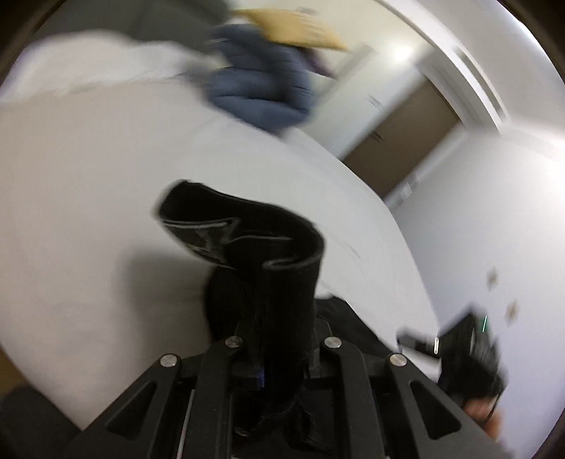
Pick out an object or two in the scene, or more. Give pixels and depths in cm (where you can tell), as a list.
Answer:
- bed (88, 176)
- pants (261, 254)
- blue puffer jacket (257, 84): 69.4 cm

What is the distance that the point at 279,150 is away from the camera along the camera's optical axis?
716mm

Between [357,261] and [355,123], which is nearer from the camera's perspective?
[357,261]

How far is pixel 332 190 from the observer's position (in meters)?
0.772

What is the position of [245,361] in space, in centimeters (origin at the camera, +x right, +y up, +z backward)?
(-1.4, -4.3, -7.2)

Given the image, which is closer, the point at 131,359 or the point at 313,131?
the point at 131,359

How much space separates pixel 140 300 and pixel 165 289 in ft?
0.101

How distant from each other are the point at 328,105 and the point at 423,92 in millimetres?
1501

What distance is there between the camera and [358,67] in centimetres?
162.2

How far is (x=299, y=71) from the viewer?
0.653 metres

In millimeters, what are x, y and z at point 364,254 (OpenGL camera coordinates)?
(229, -26, -574)

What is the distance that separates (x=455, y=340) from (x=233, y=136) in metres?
0.642

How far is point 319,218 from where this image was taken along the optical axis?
529mm

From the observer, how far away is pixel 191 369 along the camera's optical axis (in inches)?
2.56

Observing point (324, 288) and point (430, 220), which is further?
point (430, 220)

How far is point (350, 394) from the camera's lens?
0.050 m

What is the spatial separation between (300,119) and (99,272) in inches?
32.70

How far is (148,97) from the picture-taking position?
416 millimetres
